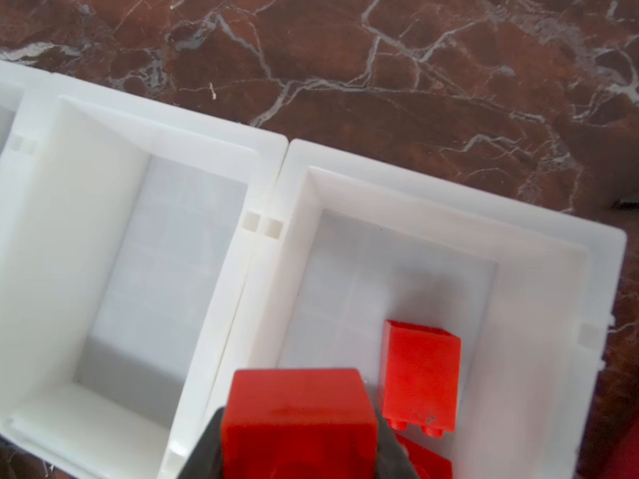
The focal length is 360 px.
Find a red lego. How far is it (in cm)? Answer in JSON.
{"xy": [299, 444], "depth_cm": 6.9}
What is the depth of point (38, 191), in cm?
16.9
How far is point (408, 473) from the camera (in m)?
0.068
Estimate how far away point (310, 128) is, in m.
0.225
